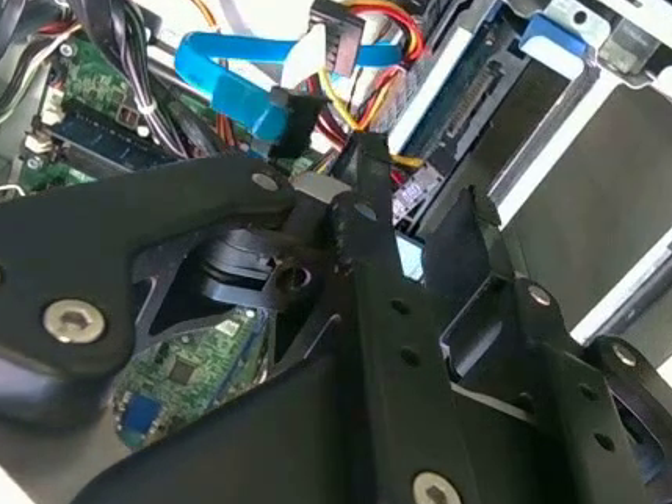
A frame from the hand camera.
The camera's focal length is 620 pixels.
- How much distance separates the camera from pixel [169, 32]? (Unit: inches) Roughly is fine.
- 12 inches
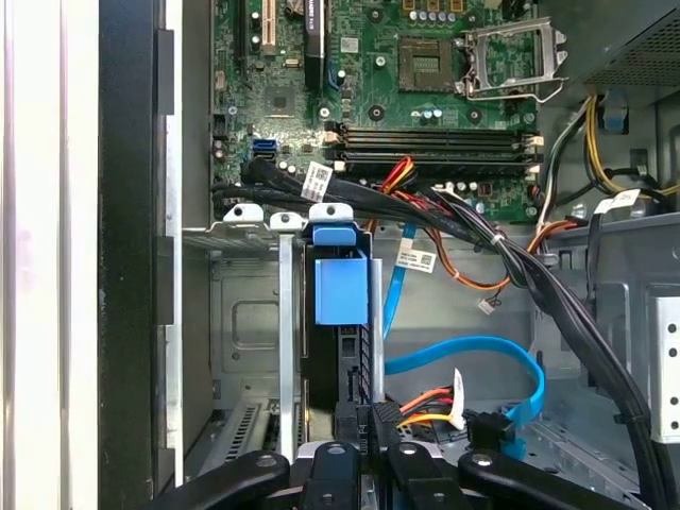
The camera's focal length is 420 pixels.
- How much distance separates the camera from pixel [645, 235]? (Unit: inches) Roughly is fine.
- 9 inches
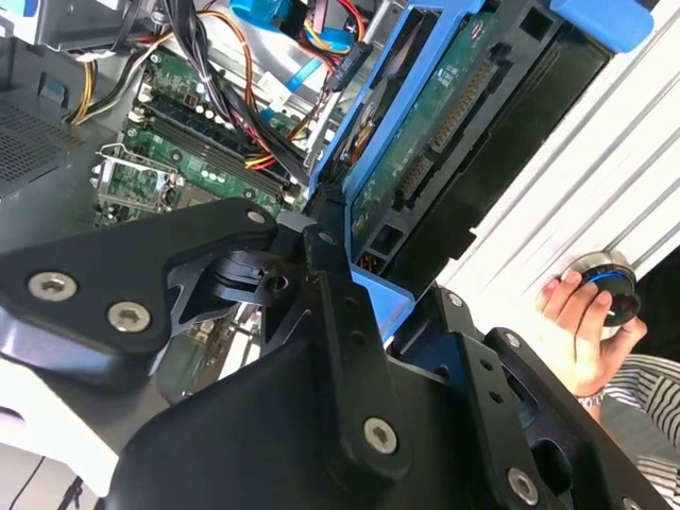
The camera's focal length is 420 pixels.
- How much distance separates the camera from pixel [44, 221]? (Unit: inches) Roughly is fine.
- 13 inches
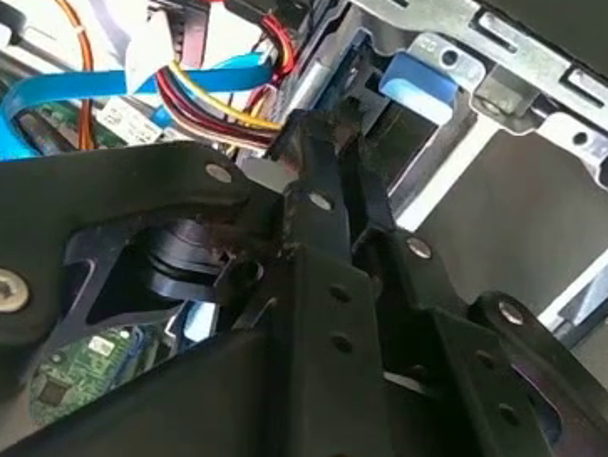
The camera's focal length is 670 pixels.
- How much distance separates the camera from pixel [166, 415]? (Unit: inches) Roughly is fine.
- 3 inches
